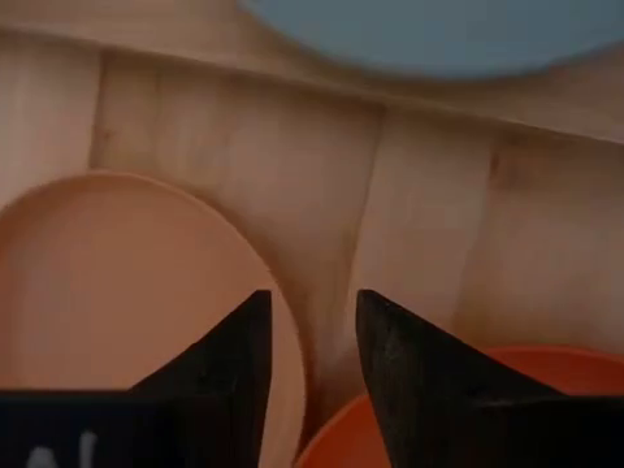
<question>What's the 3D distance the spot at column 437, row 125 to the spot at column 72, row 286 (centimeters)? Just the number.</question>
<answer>18.7</answer>
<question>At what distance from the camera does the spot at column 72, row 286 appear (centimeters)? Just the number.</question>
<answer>20.1</answer>
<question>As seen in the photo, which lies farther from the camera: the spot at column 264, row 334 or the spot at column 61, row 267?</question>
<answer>spot at column 61, row 267</answer>
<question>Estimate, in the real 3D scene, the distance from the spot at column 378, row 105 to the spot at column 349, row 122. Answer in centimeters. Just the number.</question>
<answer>1.4</answer>
